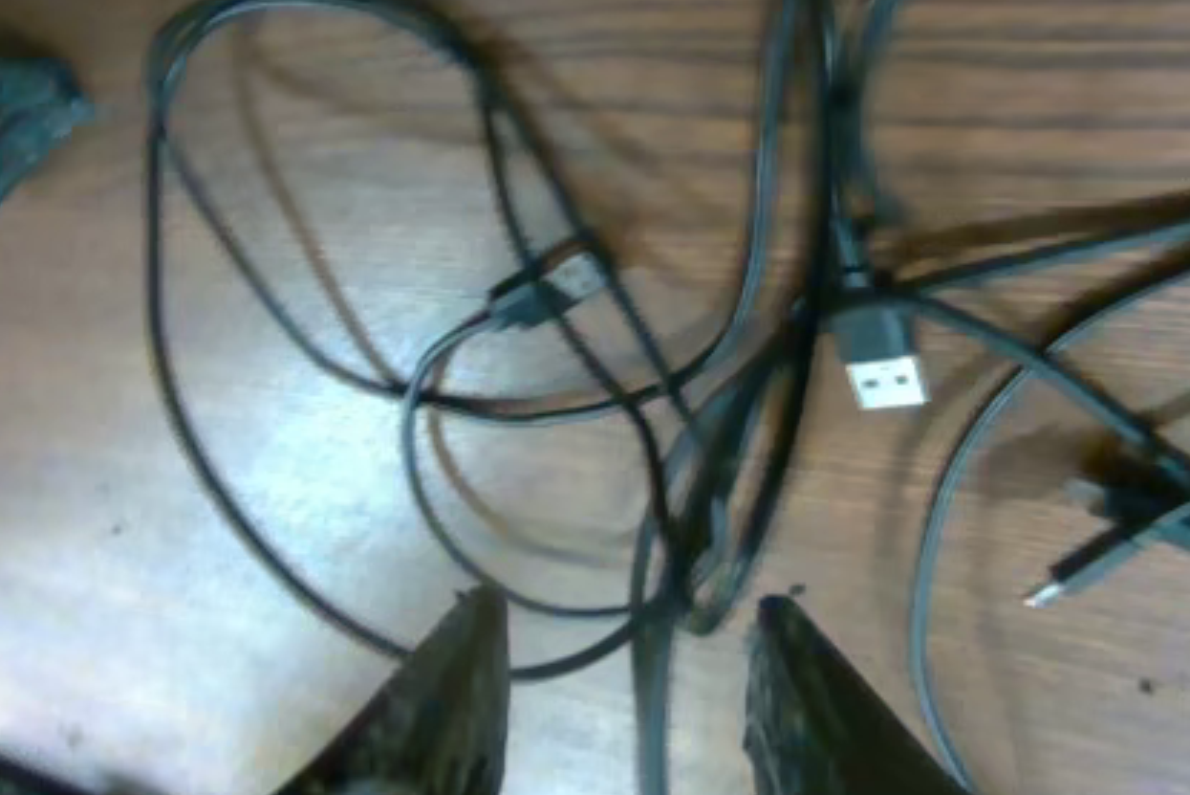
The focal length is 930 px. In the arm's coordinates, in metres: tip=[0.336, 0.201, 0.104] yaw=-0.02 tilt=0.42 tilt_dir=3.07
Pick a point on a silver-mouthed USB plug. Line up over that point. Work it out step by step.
Silver-mouthed USB plug: pixel (881, 380)
Spot straight below the gripper: (864, 274)
Offset right in the image ≈ 0.005 m
Offset up in the image ≈ -0.022 m
Image right, in the arm's axes = (cos(yaw), sin(yaw)) = (cos(-0.02), sin(-0.02)) = (1.000, -0.020)
Image up, in the arm's axes = (-sin(yaw), cos(yaw)) = (0.020, 1.000)
Move = offset right × image right + offset up × image up = 0.005 × (1.000, -0.020) + (-0.022) × (0.020, 1.000) = (0.005, -0.022) m
Target = tip + move = (0.336, 0.201) + (0.005, -0.022) = (0.341, 0.179) m
Length of the move = √(0.005² + (-0.022)²) = 0.023 m
Lined up already (within 0.02 m)? 0.023 ≥ 0.02, so no
